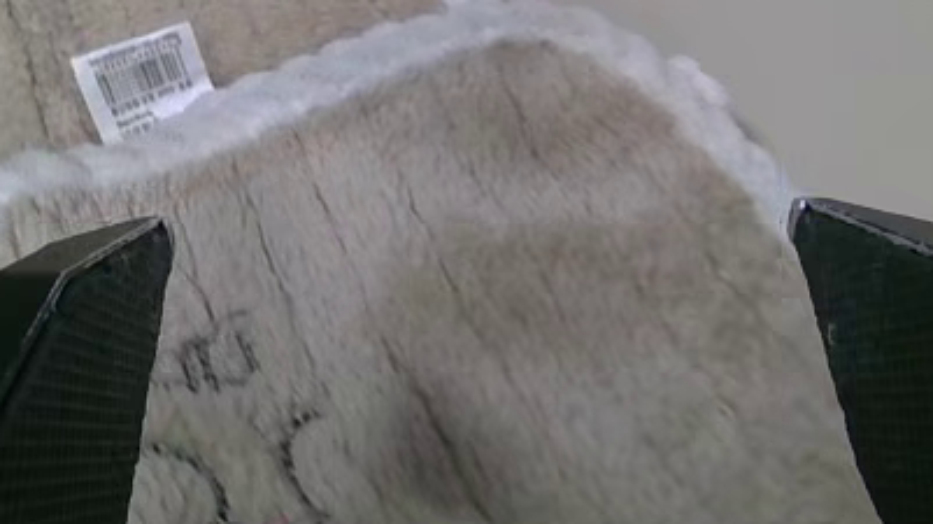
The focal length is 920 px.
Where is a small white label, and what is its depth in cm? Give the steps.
Position in the image: (138, 82)
Edges: (87, 103), (204, 64)
Span in pixels = √((204 - 87)² + (103 - 64)²) = 123 px
True span ≈ 2.3 cm
Distance from the camera = focal length · true span / span in pixels = 920 · 2.3 / 123 = 17.2 cm
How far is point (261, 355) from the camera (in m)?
0.140
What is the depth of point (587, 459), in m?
0.126
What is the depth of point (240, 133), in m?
0.163
